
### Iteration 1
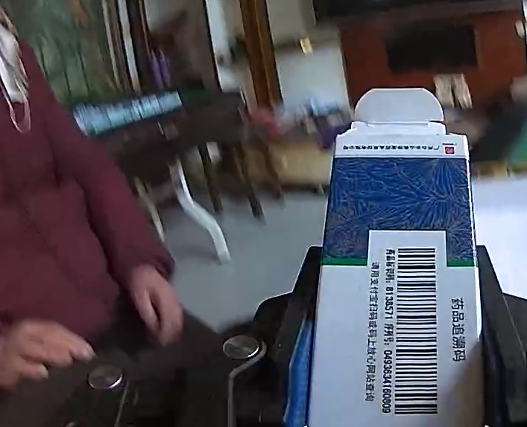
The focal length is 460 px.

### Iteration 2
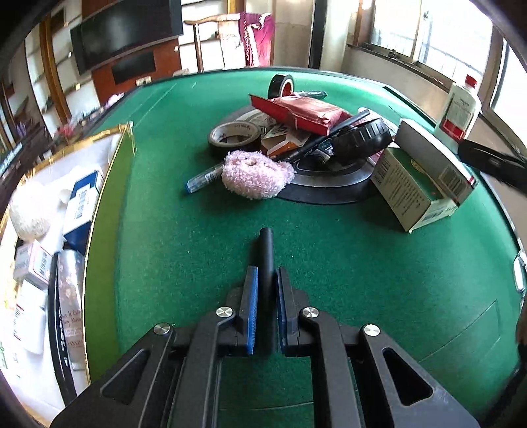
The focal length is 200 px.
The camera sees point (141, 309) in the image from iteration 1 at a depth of 557 mm.
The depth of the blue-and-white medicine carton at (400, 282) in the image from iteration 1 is 90 mm.
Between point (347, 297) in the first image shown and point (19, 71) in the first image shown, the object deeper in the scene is point (19, 71) in the first image shown.
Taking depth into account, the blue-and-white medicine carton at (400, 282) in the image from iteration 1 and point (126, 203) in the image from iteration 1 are 646 mm apart.
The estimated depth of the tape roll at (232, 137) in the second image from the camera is 213 mm.
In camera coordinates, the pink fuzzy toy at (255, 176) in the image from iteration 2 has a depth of 139 mm.
